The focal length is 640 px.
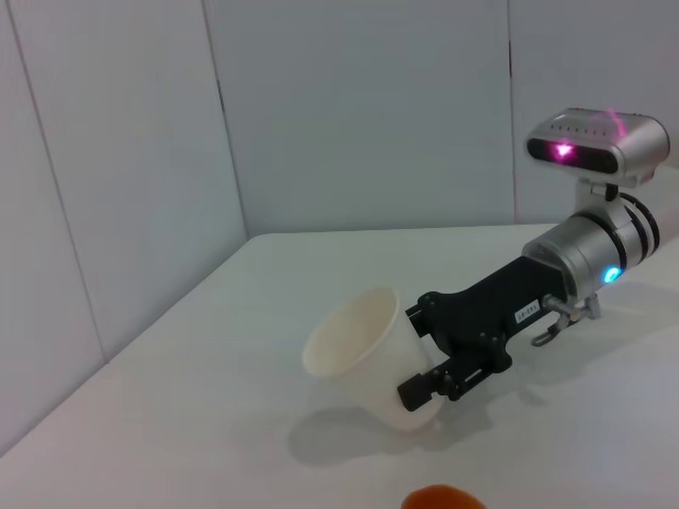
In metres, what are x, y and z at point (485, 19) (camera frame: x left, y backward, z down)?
(-0.182, -0.775, -0.283)

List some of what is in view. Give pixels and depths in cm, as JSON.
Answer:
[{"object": "pale panelled wall", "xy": [361, 118], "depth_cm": 86.1}]

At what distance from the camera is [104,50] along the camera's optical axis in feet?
2.10

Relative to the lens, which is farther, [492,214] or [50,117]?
[492,214]

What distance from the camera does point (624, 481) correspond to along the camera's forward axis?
1.308 feet

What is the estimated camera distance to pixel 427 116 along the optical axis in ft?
2.75

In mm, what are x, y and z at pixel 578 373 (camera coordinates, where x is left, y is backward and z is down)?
(-196, -519, 93)

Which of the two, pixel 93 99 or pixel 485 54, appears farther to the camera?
pixel 485 54

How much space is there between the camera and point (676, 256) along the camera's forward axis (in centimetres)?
72.4

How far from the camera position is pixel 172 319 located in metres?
0.70

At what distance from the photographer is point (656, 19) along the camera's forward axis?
733mm

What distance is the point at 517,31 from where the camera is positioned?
0.77 metres

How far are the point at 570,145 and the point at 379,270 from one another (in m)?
0.35

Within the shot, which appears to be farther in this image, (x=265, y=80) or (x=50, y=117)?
(x=265, y=80)

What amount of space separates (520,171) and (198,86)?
428 mm

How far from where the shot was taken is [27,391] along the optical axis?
20.75 inches

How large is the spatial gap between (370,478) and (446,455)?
55 millimetres

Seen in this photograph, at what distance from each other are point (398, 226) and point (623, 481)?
1.809 feet
